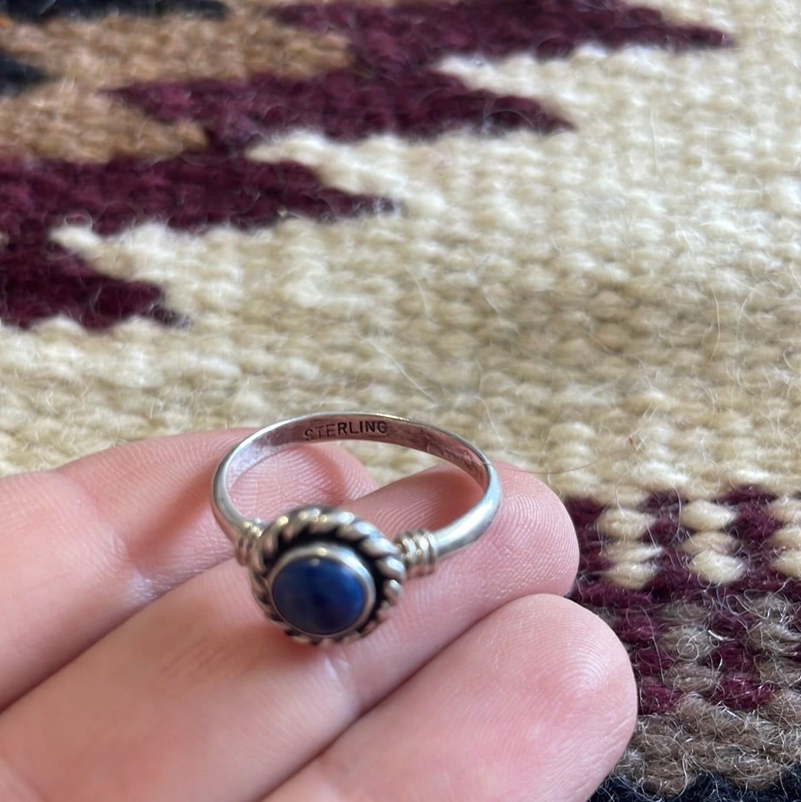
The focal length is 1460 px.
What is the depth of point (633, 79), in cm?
14.1
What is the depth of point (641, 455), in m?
0.120
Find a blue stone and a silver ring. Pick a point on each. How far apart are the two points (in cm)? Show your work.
Blue stone: at (318, 595), depth ≈ 9.5 cm
Silver ring: at (334, 542), depth ≈ 9.7 cm
Gap in the image plane ≈ 0.3 cm
Depth gap = 9.7 - 9.5 = 0.2 cm
Distance = √(gap in the image plane² + depth gap²) = √(0.3² + 0.2²) = 0.4 cm
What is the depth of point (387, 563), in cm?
9.7
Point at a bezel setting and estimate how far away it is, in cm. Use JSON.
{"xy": [335, 547], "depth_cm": 9.7}
